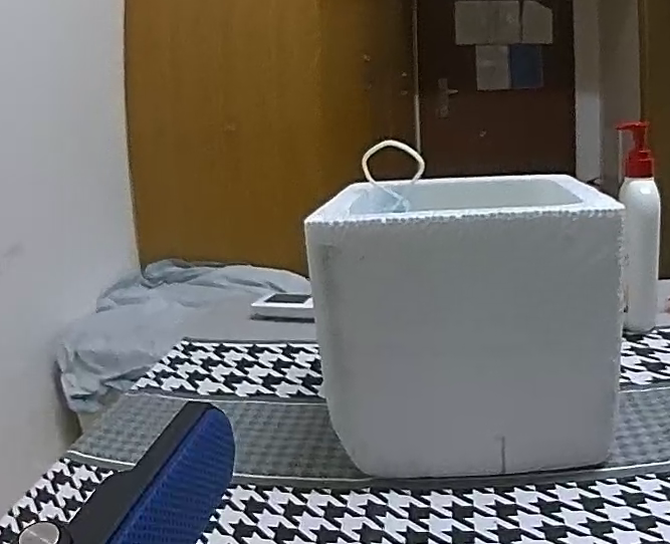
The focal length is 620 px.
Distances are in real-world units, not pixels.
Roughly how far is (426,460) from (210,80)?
4.771ft

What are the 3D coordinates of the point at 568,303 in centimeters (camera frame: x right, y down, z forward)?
(12.4, 1.8, 31.6)

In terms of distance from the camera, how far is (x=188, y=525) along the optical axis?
102 millimetres

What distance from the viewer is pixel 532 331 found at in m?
0.323

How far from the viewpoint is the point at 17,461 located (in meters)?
1.191

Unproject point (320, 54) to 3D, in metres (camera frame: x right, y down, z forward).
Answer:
(-0.052, -0.558, 1.543)

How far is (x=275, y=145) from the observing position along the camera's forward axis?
5.305ft

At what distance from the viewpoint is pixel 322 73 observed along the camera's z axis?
5.140ft

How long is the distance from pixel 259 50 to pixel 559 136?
2.808 metres

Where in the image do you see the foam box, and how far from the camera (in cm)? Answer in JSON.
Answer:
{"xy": [470, 330], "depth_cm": 32.9}

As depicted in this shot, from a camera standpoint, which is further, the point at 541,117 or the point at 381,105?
the point at 541,117

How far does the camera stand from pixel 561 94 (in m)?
3.721

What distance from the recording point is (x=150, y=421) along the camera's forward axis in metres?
0.469

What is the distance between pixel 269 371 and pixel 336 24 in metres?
1.400

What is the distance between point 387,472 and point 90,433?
241 mm

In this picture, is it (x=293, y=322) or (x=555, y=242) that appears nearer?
(x=555, y=242)

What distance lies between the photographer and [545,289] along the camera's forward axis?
31.6 cm

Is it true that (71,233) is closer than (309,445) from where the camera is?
No
